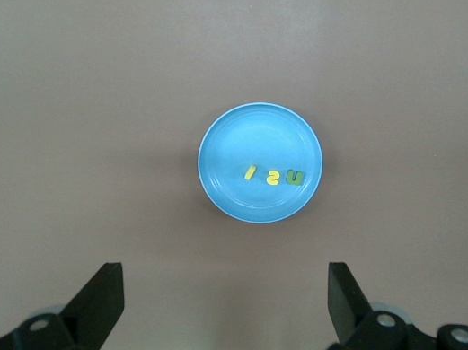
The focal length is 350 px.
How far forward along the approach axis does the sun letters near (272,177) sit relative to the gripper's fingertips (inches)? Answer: about 15.9 inches
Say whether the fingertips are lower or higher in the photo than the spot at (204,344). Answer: higher
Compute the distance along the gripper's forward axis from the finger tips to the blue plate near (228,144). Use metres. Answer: about 0.406 metres
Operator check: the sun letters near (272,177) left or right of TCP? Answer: right
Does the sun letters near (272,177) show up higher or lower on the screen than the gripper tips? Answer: higher
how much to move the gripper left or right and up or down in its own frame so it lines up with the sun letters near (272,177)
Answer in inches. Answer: right: 1.9 inches; down: 1.4 inches
